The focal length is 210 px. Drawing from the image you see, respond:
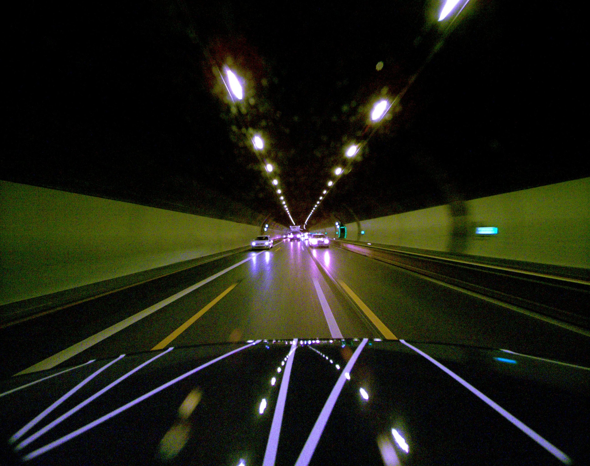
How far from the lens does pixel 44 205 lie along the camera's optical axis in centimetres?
585

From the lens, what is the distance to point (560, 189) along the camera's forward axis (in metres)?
7.37

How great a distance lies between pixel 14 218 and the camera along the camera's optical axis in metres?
5.28

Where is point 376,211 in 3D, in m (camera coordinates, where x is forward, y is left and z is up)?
(23.83, -9.20, 2.70)

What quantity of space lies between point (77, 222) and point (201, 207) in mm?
7887

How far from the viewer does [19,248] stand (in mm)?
5407

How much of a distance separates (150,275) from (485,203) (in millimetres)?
16167

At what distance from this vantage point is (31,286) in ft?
18.1

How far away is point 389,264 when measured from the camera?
9.46 metres

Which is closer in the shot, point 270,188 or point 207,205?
point 207,205

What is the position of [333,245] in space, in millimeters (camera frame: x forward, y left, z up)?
(24269, -4385, -1214)

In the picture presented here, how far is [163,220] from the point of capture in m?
11.1

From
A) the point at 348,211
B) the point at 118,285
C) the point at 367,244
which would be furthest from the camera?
the point at 348,211

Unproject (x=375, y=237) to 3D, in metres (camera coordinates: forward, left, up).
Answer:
(25.27, -9.70, -0.25)

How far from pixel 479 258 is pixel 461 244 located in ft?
6.38

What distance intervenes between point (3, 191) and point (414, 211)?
20.2 metres

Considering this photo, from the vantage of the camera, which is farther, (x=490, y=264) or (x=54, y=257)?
(x=490, y=264)

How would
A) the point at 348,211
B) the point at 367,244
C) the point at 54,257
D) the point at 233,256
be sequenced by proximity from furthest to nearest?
the point at 348,211, the point at 367,244, the point at 233,256, the point at 54,257

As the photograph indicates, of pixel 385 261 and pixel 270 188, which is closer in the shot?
pixel 385 261

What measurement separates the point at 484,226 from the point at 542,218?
2.57 meters

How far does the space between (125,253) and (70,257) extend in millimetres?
2119

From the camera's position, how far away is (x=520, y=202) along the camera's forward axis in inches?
345

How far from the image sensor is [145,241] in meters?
9.90
